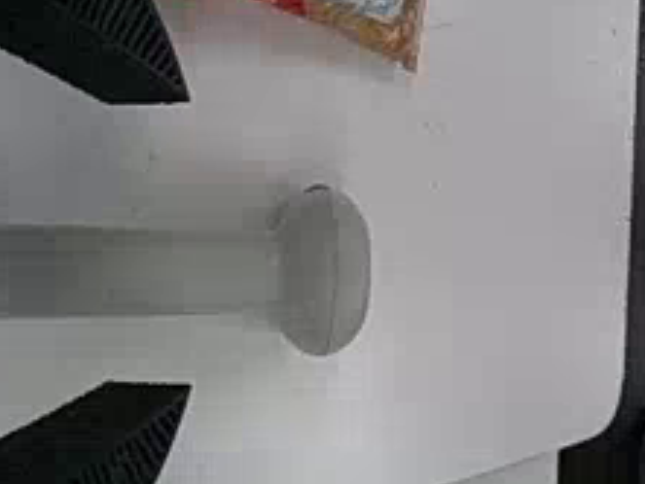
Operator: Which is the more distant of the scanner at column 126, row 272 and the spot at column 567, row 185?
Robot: The spot at column 567, row 185
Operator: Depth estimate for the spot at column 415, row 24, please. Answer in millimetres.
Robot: 314 mm
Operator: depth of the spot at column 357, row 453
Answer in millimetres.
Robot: 331 mm
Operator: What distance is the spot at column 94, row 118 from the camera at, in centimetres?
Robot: 25.4 cm
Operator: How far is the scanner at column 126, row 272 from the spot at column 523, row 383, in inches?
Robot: 11.3 in
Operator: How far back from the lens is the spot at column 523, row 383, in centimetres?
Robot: 41.0 cm
